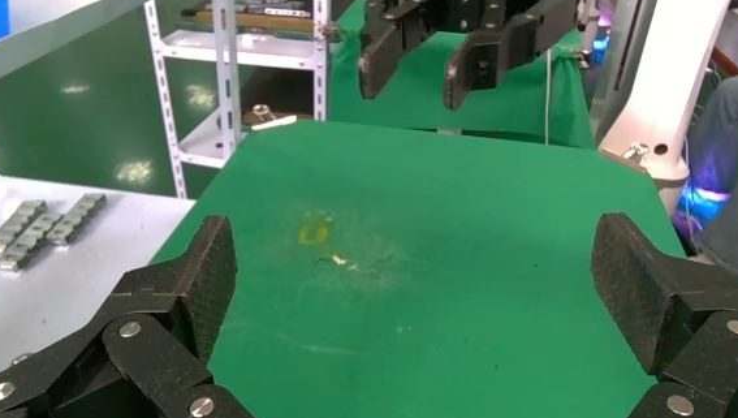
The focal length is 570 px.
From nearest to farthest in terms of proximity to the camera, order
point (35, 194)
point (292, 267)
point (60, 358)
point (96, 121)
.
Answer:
point (60, 358), point (292, 267), point (35, 194), point (96, 121)

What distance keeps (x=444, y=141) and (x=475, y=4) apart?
1.663 feet

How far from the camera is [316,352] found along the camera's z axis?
51.5 cm

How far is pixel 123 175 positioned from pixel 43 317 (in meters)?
1.707

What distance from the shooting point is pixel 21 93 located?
279.4 cm

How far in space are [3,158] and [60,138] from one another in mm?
235

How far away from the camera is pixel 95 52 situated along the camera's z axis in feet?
10.667

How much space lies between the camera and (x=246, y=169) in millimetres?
761

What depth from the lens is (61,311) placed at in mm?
678

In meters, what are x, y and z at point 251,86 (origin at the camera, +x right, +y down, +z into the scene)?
(-0.610, -0.640, 2.940)

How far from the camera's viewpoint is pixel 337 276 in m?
0.598

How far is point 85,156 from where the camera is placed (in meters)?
2.339

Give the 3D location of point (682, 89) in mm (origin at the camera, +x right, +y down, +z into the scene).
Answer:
(1012, -387, 1800)

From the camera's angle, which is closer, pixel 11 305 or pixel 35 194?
pixel 11 305

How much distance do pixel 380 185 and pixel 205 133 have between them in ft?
3.714

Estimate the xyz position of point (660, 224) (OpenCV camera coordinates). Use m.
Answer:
(0.364, 0.019, 0.702)

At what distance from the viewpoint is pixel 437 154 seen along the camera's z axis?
820mm

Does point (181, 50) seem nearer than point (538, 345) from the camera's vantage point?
No

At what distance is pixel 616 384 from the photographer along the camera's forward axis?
501 mm

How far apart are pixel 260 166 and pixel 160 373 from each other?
690mm

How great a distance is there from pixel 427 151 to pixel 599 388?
1.387ft

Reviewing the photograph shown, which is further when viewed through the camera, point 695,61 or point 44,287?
point 695,61

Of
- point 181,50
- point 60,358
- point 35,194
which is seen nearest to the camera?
point 60,358
